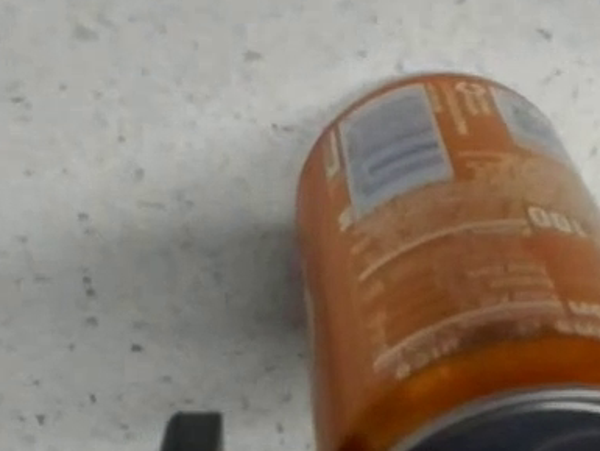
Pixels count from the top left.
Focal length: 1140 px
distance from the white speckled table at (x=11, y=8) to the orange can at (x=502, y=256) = 4.3 in
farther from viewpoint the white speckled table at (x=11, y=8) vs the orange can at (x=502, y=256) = the white speckled table
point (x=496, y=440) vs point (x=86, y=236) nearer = point (x=496, y=440)
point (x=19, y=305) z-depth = 9.7 in
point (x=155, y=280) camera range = 9.7 in
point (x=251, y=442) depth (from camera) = 10.4 in
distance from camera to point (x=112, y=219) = 9.4 in
